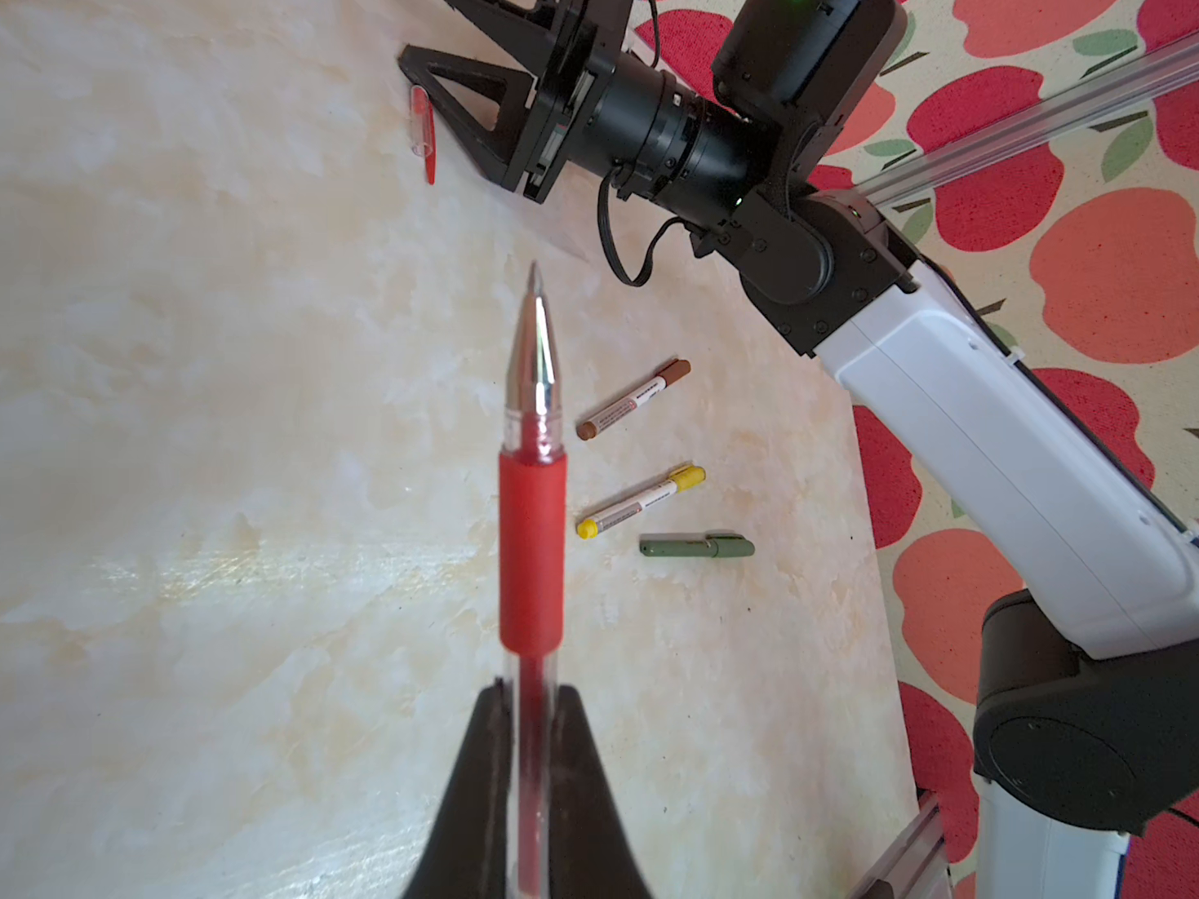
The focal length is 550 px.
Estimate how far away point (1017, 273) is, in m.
0.677
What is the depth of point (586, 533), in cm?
32.7
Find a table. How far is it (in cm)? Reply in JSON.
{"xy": [92, 345], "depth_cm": 18.9}
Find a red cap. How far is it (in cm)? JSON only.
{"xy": [423, 129], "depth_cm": 31.2}
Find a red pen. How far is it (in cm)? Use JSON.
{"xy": [530, 546], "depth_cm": 8.1}
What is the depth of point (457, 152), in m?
0.327
